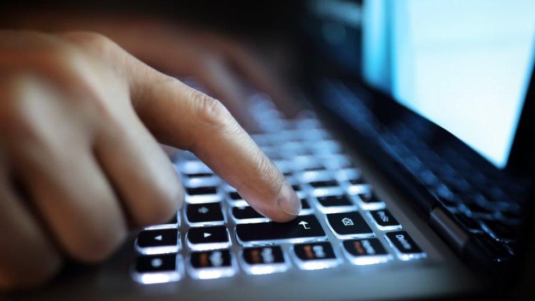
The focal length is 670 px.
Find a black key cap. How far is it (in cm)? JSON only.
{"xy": [279, 231], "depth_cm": 21.6}
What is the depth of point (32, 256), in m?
0.183
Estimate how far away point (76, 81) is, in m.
0.188
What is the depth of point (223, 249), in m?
0.206
